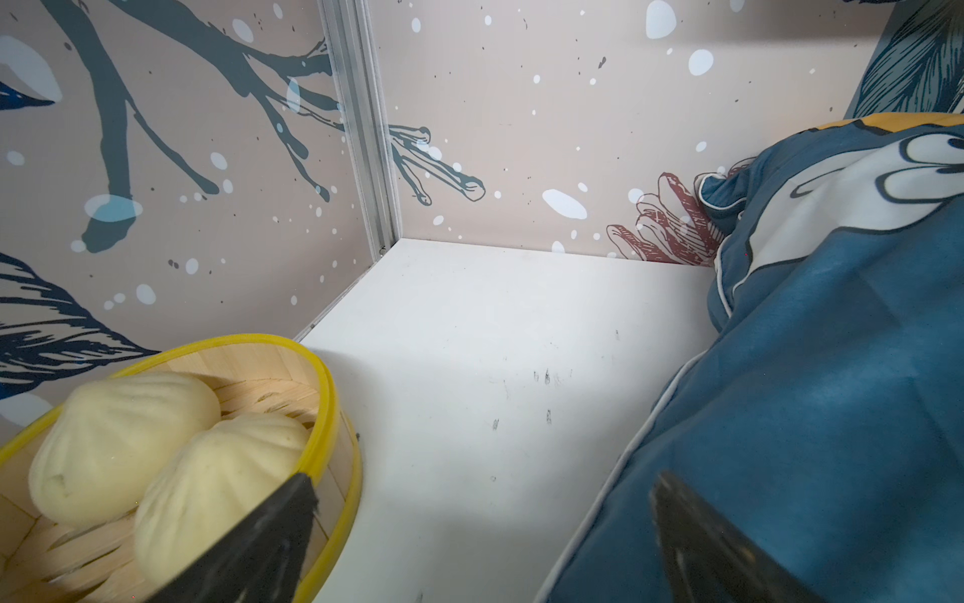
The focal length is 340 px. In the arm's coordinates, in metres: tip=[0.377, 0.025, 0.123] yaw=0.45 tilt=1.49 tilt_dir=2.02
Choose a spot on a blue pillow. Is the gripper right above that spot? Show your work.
Blue pillow: pixel (835, 391)
Where the gripper would land: below the image
Offset right in the image ≈ 0.125 m
Offset up in the image ≈ 0.029 m
Image right, in the arm's axes = (cos(yaw), sin(yaw)) = (cos(0.45), sin(0.45)) = (0.900, 0.435)
Image up, in the arm's axes = (-sin(yaw), cos(yaw)) = (-0.435, 0.900)
Move = offset right × image right + offset up × image up = 0.125 × (0.900, 0.435) + 0.029 × (-0.435, 0.900) = (0.100, 0.080) m
New position = tip + move = (0.377, 0.025) + (0.100, 0.080) = (0.477, 0.105) m
Distance to move = √(0.100² + 0.080²) = 0.128 m
Lined up (within 0.02 m)? 0.128 ≥ 0.02, so no
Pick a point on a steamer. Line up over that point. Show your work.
Steamer: pixel (250, 339)
Where the gripper would land: below the image
Offset right in the image ≈ -0.158 m
Offset up in the image ≈ 0.128 m
Image right, in the arm's axes = (cos(yaw), sin(yaw)) = (cos(0.45), sin(0.45)) = (0.900, 0.435)
Image up, in the arm's axes = (-sin(yaw), cos(yaw)) = (-0.435, 0.900)
Move = offset right × image right + offset up × image up = -0.158 × (0.900, 0.435) + 0.128 × (-0.435, 0.900) = (-0.198, 0.046) m
New position = tip + move = (0.377, 0.025) + (-0.198, 0.046) = (0.179, 0.071) m
Distance to move = √((-0.198)² + 0.046²) = 0.203 m
Lined up before moving (within 0.02 m)? 0.203 ≥ 0.02, so no
